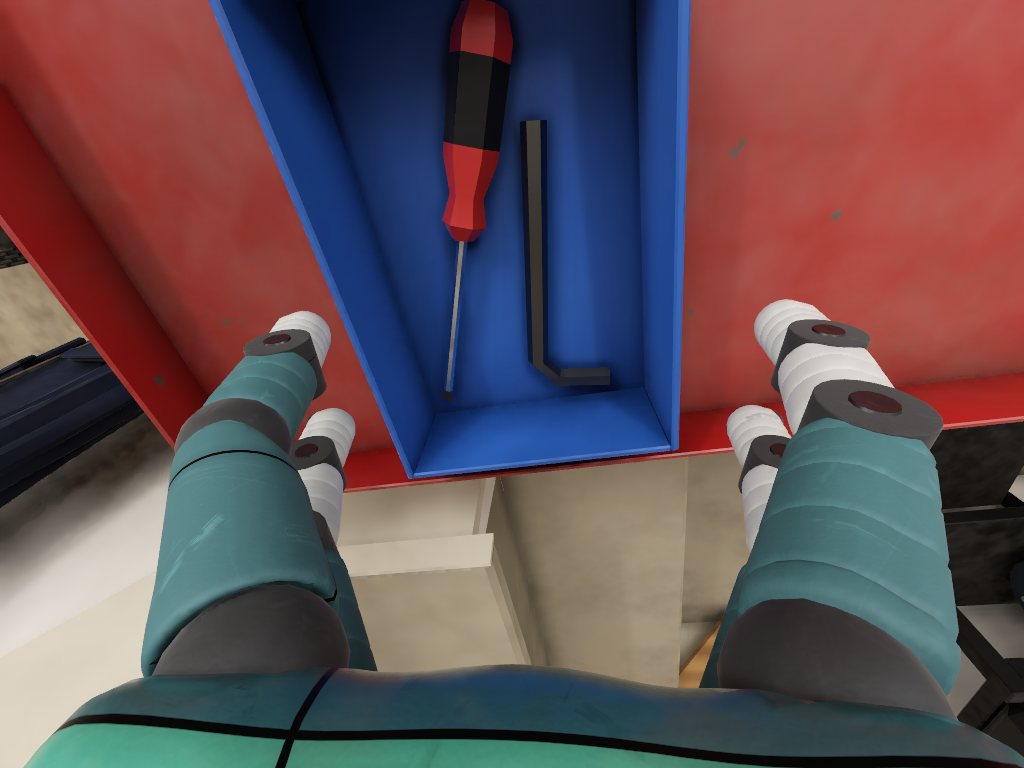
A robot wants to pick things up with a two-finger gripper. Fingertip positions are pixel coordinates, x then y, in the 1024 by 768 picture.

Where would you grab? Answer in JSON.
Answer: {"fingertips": [[503, 291], [568, 269]]}

